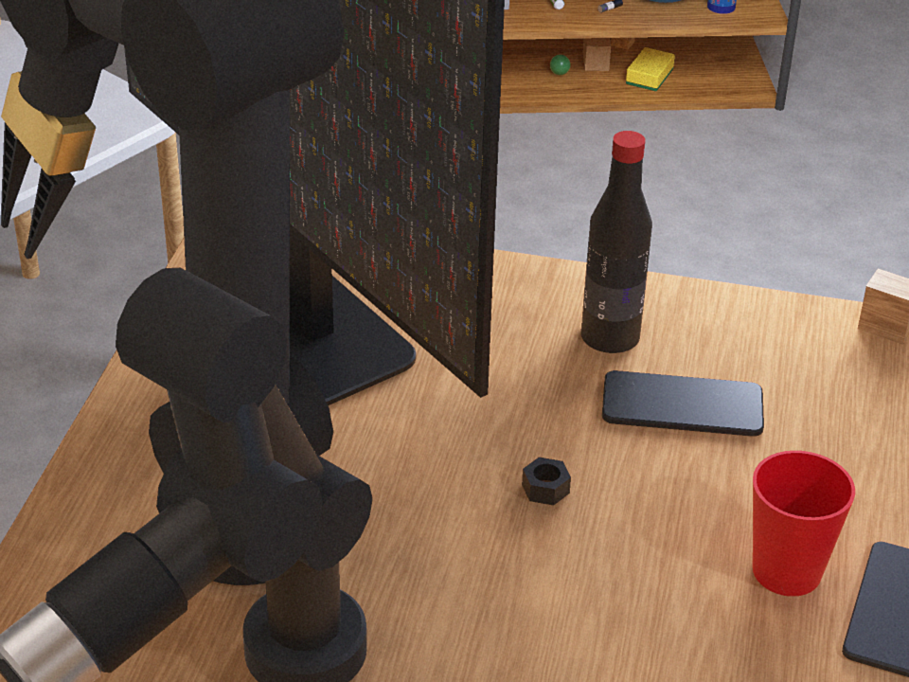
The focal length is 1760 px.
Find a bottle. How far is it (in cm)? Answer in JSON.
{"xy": [618, 253], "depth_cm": 168.1}
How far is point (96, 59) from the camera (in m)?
1.472
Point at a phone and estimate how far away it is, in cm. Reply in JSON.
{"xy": [683, 403], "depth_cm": 168.6}
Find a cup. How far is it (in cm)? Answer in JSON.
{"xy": [791, 538], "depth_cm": 144.8}
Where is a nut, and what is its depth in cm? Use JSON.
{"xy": [546, 473], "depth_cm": 160.3}
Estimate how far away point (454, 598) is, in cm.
149.1
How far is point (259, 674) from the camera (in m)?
1.402
